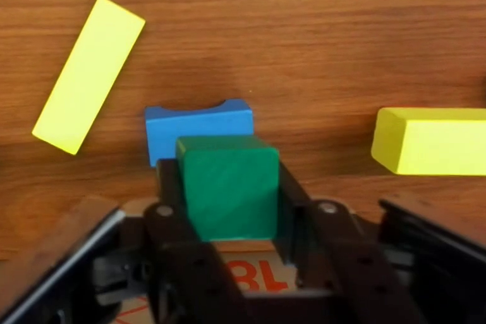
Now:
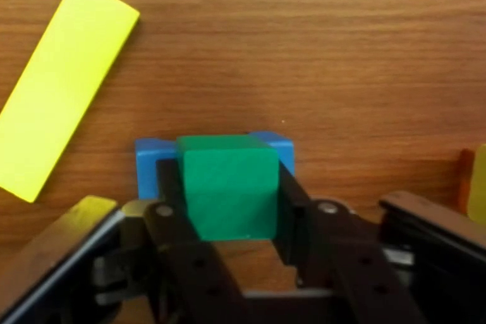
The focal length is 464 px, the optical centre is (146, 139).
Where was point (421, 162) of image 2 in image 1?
[350, 117]
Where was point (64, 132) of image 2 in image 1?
[95, 107]
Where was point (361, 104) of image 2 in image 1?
[307, 77]
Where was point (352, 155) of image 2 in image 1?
[300, 114]
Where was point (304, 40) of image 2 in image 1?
[265, 33]
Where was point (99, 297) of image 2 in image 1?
on the gripper
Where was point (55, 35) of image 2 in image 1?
[86, 39]
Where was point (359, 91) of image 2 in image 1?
[305, 68]
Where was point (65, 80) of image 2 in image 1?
[94, 71]
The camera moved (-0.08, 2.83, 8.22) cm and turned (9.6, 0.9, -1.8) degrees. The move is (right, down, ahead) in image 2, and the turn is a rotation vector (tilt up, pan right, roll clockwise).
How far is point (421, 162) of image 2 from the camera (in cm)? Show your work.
Same point in image 1: (350, 117)
Lens distortion: small
Corrected for the turn = (350, 117) rotated by (-9.6, -0.9, 1.8) degrees = (342, 201)
Parallax in x = 342 − 421 = -79 px
Pixels from centre = 342 − 146 = 196 px
Depth = (focal length × move right − pixels from centre × move ahead) ÷ parallax = (464 × (-0.08) − 196 × 8.22) ÷ (-79) = (-37.12 − 1611.12) ÷ (-79) = -1648.24 ÷ (-79) = 20.9 cm
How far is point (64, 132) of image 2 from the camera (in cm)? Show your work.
Same point in image 1: (95, 107)
Lens distortion: small
Corrected for the turn = (95, 107) rotated by (-9.6, -0.9, 1.8) degrees = (87, 183)
Parallax in y = 183 − 132 = 51 px
Pixels from centre = 183 − 139 = 44 px
Depth = (focal length × move down − pixels from centre × move ahead) ÷ parallax = (464 × 2.83 − 44 × 8.22) ÷ 51 = (1313.12 − 361.68) ÷ 51 = 951.44 ÷ 51 = 18.7 cm
